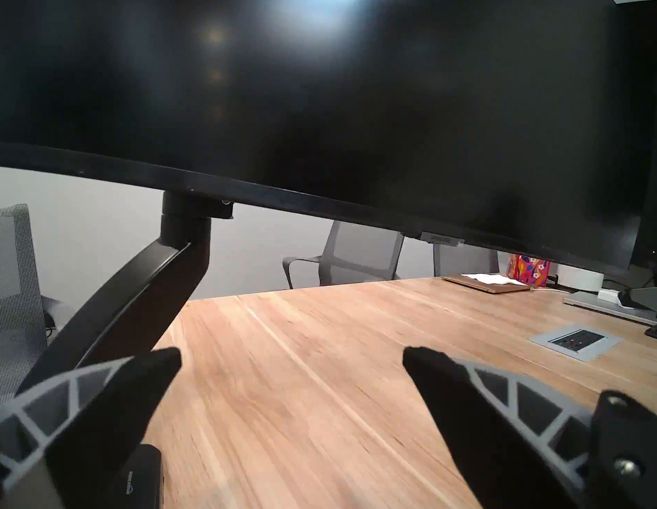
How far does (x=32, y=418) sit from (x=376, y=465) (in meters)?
0.308

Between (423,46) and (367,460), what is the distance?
357 millimetres

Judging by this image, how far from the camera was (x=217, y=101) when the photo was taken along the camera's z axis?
0.199 m

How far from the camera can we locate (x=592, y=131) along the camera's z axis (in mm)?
358

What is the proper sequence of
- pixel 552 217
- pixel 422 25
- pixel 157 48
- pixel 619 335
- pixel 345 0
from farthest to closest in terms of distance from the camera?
pixel 619 335
pixel 552 217
pixel 422 25
pixel 345 0
pixel 157 48

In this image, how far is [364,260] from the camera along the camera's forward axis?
1.752 meters

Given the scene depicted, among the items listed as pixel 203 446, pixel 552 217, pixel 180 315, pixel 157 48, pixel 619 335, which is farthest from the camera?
pixel 619 335

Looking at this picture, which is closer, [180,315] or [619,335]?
[180,315]

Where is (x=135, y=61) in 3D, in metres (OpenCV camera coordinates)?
(-0.111, -0.114, 0.174)

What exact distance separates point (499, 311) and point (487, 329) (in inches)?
6.95

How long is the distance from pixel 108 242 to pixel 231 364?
81.71 inches

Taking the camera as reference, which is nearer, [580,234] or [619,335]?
[580,234]

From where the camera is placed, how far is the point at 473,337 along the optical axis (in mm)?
659

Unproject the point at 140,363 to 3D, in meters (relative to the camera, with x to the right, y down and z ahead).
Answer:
(-0.051, 0.030, 0.085)

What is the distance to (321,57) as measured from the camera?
0.724 ft

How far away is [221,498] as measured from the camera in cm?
23.9

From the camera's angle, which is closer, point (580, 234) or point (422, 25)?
point (422, 25)

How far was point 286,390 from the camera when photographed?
408 mm

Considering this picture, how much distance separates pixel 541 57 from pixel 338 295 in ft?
2.158

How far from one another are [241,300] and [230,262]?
186.4cm

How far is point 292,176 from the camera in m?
0.229

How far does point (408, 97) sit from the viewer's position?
0.253m

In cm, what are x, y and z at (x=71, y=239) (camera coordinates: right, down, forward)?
(-163.9, -10.4, 191.3)
